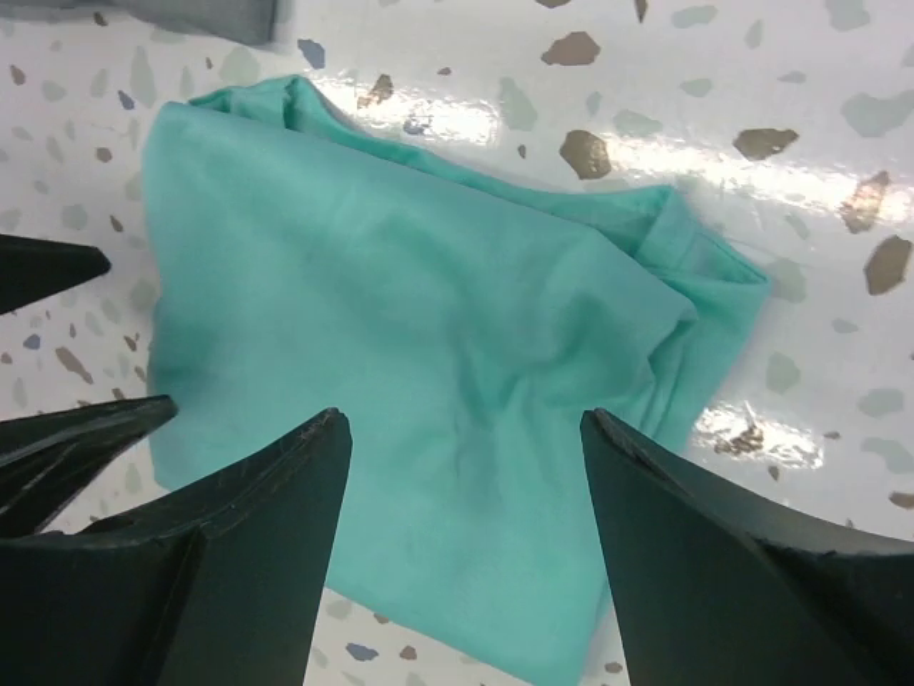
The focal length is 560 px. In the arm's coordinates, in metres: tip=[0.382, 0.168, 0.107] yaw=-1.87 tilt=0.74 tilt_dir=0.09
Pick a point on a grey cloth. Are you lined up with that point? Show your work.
Grey cloth: at (243, 27)
Going straight down, the gripper lands at: (525, 364)
Offset right in the picture ~ -0.124 m
Offset up in the picture ~ 0.132 m
Picture right, in the arm's axes = (cos(yaw), sin(yaw)) = (cos(-1.87), sin(-1.87)) = (-0.295, -0.956)
Picture up, in the arm's axes = (-sin(yaw), cos(yaw)) = (0.956, -0.295)
Move = offset right * picture right + offset up * picture up = -0.124 * (-0.295, -0.956) + 0.132 * (0.956, -0.295) = (0.163, 0.080) m
Target = tip + move = (0.382, 0.168) + (0.163, 0.080) = (0.545, 0.248) m
Distance to move = sqrt(0.163**2 + 0.080**2) = 0.182 m
Lined up (within 0.02 m)? 0.182 >= 0.02, so no
